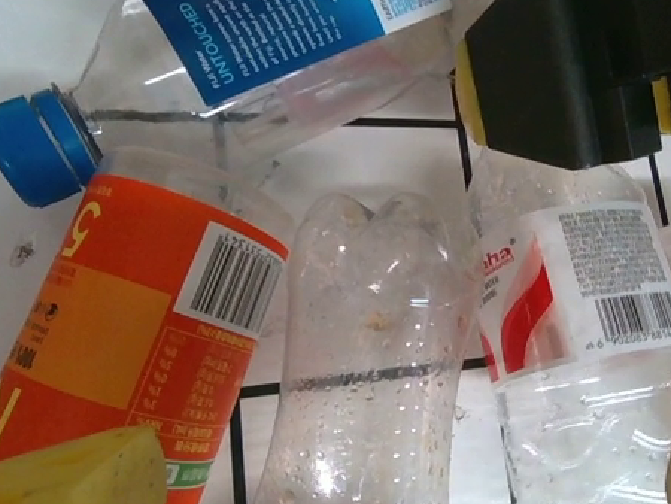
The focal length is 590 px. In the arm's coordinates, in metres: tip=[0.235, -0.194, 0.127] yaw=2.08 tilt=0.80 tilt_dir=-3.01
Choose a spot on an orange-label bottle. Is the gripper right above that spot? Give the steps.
Orange-label bottle: at (99, 346)
Going straight down, the gripper lands at: (310, 434)
Gap right in the picture: about -0.055 m
Gap up in the picture: about 0.020 m
Picture right, in the arm's axes = (cos(yaw), sin(yaw)) = (cos(2.08), sin(2.08)) = (-0.487, 0.873)
Picture up, in the arm's axes = (-sin(yaw), cos(yaw)) = (-0.873, -0.487)
Move = gap right * picture right + gap up * picture up = -0.055 * (-0.487, 0.873) + 0.020 * (-0.873, -0.487) = (0.009, -0.058) m
Goal = tip + move = (0.235, -0.194) + (0.009, -0.058) = (0.244, -0.252) m
Length of the move = sqrt(0.009^2 + (-0.058)^2) = 0.059 m
Lined up (within 0.02 m)? 0.059 >= 0.02, so no
